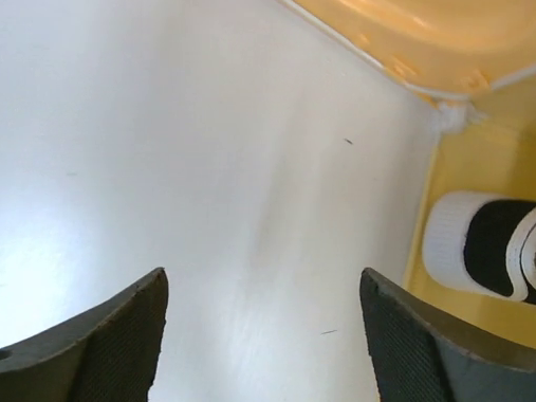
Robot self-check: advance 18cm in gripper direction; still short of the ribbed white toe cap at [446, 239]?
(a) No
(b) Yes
a

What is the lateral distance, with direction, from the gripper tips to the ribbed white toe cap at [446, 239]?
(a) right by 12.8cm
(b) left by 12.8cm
a

